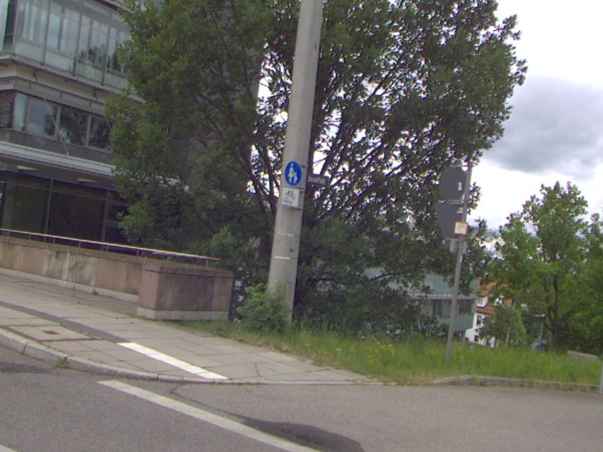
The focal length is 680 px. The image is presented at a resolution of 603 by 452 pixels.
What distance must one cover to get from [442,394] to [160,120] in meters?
9.29

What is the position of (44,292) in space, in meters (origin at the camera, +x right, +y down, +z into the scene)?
(-5.16, 1.29, 13.29)

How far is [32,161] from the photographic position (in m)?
20.9

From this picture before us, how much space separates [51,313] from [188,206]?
5753 millimetres

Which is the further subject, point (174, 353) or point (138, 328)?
point (138, 328)

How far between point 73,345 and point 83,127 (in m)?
24.6

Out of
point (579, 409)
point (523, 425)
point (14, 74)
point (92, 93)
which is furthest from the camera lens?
point (92, 93)

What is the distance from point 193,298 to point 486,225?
7300 mm

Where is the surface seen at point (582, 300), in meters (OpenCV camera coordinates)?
(10.40, 2.67, 25.49)

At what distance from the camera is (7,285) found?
13969 millimetres

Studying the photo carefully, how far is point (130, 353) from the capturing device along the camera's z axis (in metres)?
8.35

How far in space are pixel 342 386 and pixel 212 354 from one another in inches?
73.1

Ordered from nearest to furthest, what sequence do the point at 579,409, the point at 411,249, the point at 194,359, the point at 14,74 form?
the point at 194,359, the point at 579,409, the point at 411,249, the point at 14,74

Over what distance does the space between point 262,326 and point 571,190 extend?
75.8 feet

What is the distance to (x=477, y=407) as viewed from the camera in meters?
8.62

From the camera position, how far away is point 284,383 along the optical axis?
26.6ft

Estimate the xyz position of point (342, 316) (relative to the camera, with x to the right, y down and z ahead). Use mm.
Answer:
(854, 1820, 14025)

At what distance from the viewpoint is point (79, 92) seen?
86.3ft

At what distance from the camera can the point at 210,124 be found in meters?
16.8

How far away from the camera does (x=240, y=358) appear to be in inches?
360

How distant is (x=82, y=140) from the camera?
31.0 meters

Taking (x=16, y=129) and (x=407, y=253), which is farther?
(x=16, y=129)
